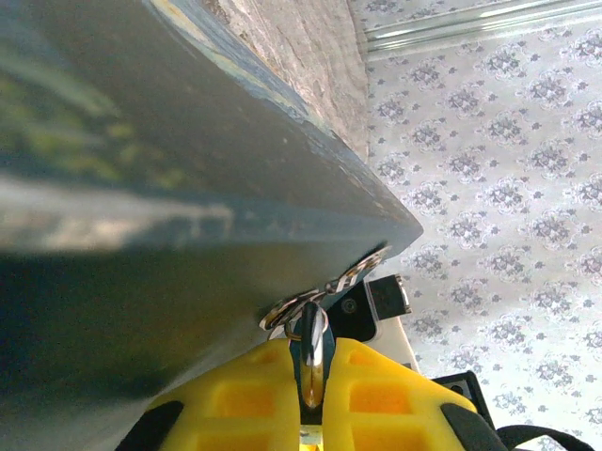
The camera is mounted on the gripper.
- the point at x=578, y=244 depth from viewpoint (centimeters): 58.5
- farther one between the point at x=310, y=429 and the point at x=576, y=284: point at x=576, y=284
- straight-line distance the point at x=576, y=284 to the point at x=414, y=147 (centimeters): 34.9
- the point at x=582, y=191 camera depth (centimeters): 58.5
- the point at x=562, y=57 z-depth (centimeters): 60.3
